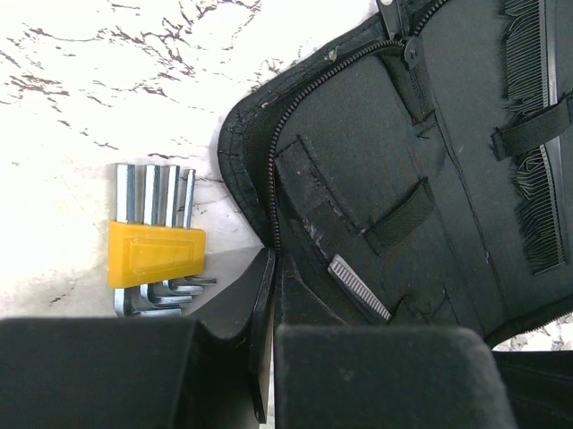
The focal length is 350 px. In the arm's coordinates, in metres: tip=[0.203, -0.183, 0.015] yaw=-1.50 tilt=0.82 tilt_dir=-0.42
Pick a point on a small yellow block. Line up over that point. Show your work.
Small yellow block: at (146, 254)
Going straight down, the gripper lands at: (273, 262)
Offset right in the image ≈ -0.050 m
Offset up in the image ≈ 0.011 m
Image right, in the arm's axes = (cos(yaw), sin(yaw)) = (cos(-1.50), sin(-1.50)) = (0.071, -0.997)
Image up, in the arm's axes = (-sin(yaw), cos(yaw)) = (0.997, 0.071)
Move = offset right × image right + offset up × image up = -0.050 × (0.071, -0.997) + 0.011 × (0.997, 0.071) = (0.007, 0.051) m
Target = tip + move = (0.203, -0.183) + (0.007, 0.051) = (0.210, -0.132) m
Distance to move = √(0.007² + 0.051²) = 0.051 m
Lined up before the move (within 0.02 m)? 0.051 ≥ 0.02, so no
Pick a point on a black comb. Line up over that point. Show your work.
Black comb: at (530, 42)
Going straight down, the gripper lands at: (273, 262)
Offset right in the image ≈ 0.118 m
Offset up in the image ≈ 0.096 m
Image right, in the arm's axes = (cos(yaw), sin(yaw)) = (cos(-1.50), sin(-1.50)) = (0.071, -0.997)
Image up, in the arm's axes = (-sin(yaw), cos(yaw)) = (0.997, 0.071)
Move = offset right × image right + offset up × image up = 0.118 × (0.071, -0.997) + 0.096 × (0.997, 0.071) = (0.104, -0.111) m
Target = tip + move = (0.203, -0.183) + (0.104, -0.111) = (0.307, -0.294) m
Distance to move = √(0.104² + (-0.111)²) = 0.152 m
Lined up before the move (within 0.02 m)? 0.152 ≥ 0.02, so no
